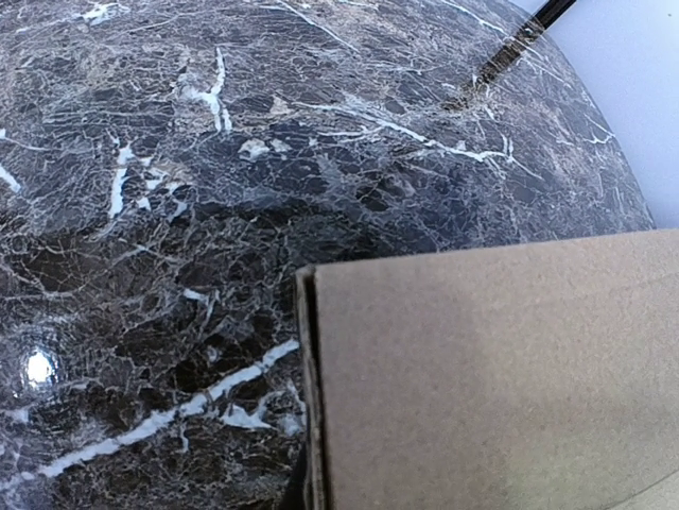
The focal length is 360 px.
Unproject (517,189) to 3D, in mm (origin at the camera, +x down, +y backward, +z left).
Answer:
(-54, -262, -149)

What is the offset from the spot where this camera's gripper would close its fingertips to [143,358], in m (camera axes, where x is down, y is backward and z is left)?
(-0.013, -0.037, 0.078)

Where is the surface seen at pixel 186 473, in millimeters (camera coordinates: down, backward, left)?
(86, -120, 58)

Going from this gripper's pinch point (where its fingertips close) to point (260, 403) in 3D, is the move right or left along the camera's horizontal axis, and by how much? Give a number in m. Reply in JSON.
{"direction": "left", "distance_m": 0.032}

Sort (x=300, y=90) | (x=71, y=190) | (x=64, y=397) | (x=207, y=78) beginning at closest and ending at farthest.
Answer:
(x=64, y=397) → (x=71, y=190) → (x=207, y=78) → (x=300, y=90)

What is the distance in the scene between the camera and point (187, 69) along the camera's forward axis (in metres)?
0.183

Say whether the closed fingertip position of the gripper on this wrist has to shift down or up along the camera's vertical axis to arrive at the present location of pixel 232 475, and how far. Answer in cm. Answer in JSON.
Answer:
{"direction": "down", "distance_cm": 3.5}

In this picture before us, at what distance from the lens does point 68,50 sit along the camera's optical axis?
157 mm

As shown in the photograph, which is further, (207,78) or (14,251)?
(207,78)

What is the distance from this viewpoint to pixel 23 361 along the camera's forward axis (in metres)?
0.107

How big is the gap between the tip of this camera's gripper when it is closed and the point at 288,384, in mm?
60

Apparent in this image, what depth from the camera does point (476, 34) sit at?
0.353 metres

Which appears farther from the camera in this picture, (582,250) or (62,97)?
(62,97)

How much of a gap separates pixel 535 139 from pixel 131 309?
0.363m

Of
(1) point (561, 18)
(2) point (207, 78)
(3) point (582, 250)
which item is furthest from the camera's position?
(1) point (561, 18)

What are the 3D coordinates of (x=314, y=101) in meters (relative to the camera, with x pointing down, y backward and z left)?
(-0.095, -0.210, 0.010)

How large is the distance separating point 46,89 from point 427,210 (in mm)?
236

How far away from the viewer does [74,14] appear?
166 mm

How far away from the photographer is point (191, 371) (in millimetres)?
136

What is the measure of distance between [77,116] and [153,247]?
88 millimetres

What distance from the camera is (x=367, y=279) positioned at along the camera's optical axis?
0.200 feet

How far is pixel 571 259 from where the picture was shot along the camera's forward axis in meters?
0.062

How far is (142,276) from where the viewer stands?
0.140m

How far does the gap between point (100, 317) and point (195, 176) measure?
0.258ft

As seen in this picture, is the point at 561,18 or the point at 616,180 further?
the point at 561,18

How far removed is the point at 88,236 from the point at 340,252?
120 millimetres

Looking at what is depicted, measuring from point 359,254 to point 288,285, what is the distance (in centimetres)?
4.2
